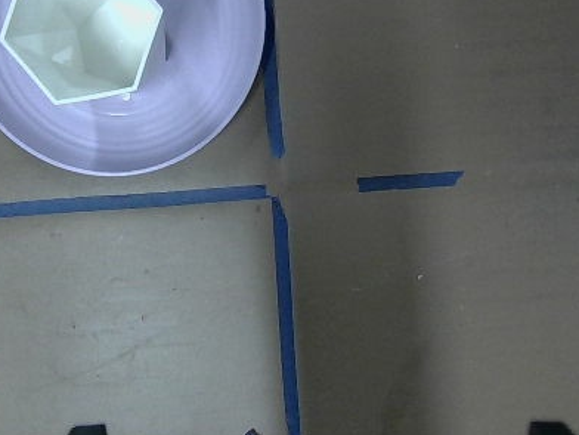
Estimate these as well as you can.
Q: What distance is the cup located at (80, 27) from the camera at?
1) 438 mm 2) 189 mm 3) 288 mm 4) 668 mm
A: 1)
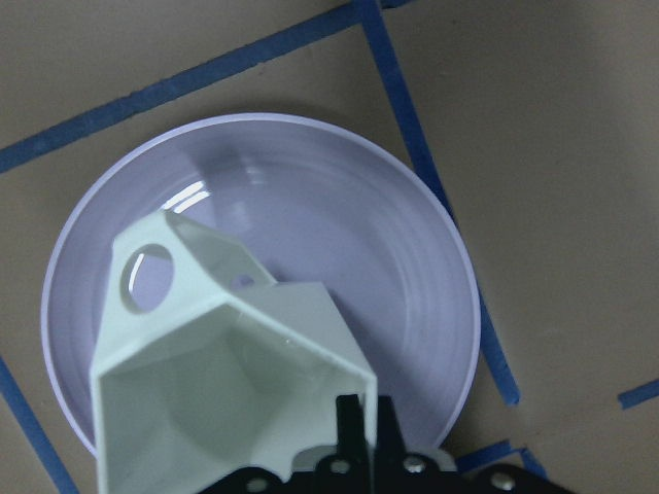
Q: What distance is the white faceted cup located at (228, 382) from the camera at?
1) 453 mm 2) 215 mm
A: 2)
